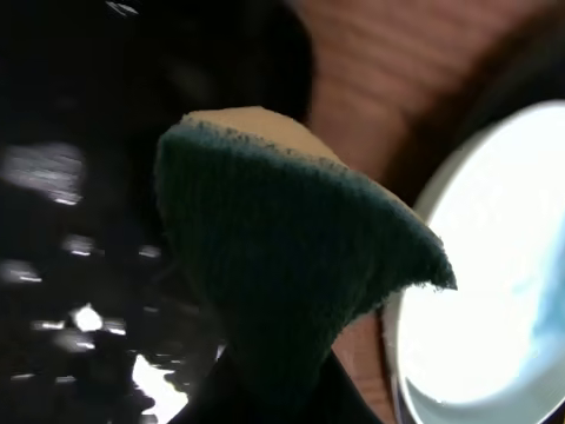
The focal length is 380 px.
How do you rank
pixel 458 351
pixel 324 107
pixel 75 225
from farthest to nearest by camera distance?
1. pixel 458 351
2. pixel 324 107
3. pixel 75 225

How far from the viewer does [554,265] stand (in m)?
0.243

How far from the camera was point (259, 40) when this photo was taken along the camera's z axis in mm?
170

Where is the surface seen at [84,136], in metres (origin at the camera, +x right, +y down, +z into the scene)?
(-0.082, -0.031, 0.155)

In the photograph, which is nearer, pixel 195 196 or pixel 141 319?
pixel 195 196

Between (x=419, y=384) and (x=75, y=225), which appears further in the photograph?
(x=419, y=384)

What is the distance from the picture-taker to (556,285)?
246 mm

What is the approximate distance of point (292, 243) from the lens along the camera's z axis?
0.220 ft

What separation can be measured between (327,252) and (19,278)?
149 millimetres

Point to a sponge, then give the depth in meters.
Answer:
[286,259], 0.068 meters

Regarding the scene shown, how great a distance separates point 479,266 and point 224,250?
0.659 feet

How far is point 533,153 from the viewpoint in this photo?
21.7cm

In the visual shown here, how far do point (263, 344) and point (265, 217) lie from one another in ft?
0.078

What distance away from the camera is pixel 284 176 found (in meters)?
0.066

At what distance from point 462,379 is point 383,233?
0.215 meters

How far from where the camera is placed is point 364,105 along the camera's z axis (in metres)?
0.195

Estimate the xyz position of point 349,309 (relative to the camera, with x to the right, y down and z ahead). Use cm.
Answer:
(1.2, 1.8, 7.0)

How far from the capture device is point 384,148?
20.2 centimetres
